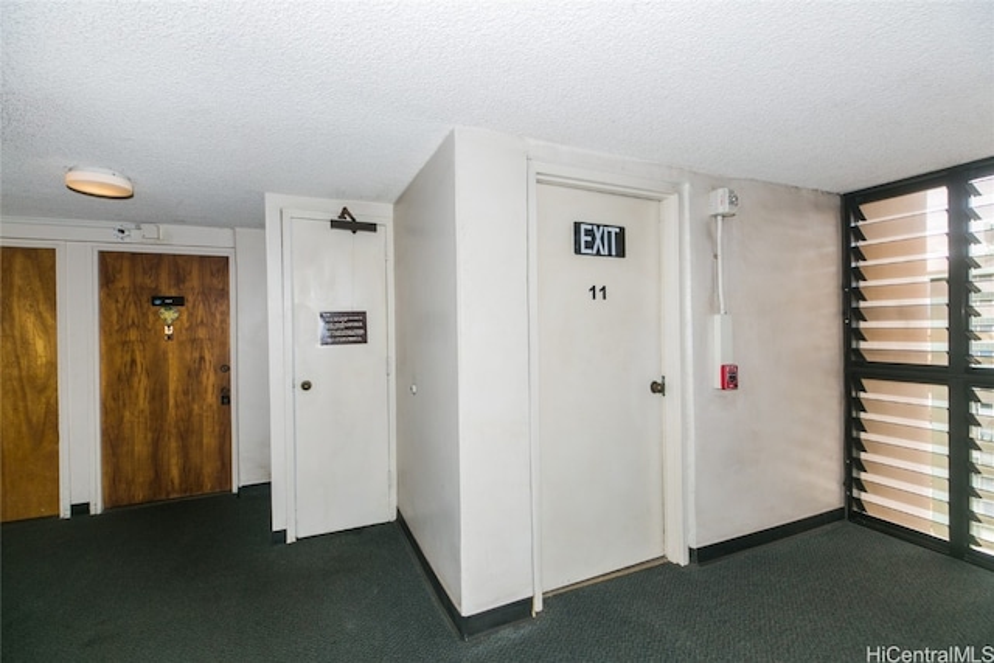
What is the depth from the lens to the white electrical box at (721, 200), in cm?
261.1
